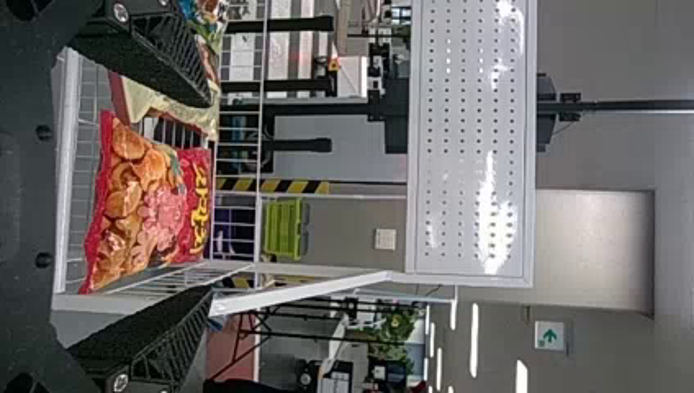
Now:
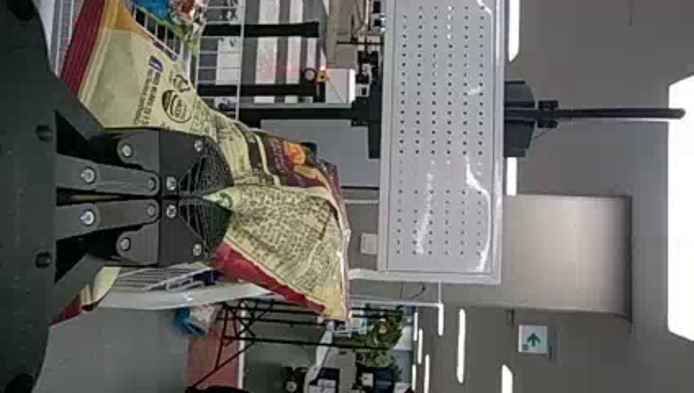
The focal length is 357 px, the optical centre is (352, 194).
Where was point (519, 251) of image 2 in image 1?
[537, 247]
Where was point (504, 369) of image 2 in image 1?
[519, 364]
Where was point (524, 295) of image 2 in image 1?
[542, 292]
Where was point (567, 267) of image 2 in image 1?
[586, 264]
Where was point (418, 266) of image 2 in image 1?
[446, 268]
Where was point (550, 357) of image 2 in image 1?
[567, 354]
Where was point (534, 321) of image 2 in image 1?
[551, 318]
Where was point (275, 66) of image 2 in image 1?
[287, 60]
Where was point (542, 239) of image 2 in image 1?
[560, 235]
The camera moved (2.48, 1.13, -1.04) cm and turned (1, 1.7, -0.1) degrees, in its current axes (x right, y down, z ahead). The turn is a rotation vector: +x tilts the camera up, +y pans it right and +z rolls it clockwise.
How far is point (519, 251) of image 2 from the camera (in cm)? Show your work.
In image 1: (537, 247)
Lens distortion: small
Corrected for the turn = (537, 247) rotated by (-1, -1.7, 0.1) degrees = (524, 253)
Disparity in x = 524 - 519 = 5 px, too small to triangulate
Estimated depth ≈ 213.5 cm
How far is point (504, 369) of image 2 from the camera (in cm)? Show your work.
In image 1: (519, 364)
Lens distortion: small
Corrected for the turn = (519, 364) rotated by (-1, -1.7, 0.1) degrees = (507, 370)
Disparity in x = 507 - 504 = 3 px, too small to triangulate
Estimated depth ≈ 309.9 cm
